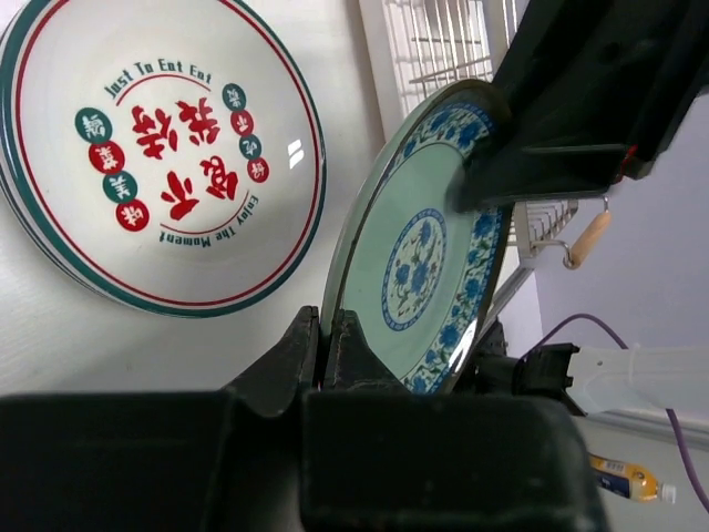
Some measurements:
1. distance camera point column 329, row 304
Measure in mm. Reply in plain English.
I'd say 126 mm.
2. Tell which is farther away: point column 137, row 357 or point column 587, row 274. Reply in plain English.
Probably point column 587, row 274.
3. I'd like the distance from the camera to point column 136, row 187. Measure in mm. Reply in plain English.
That's 242 mm.
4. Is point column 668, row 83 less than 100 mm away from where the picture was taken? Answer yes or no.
No
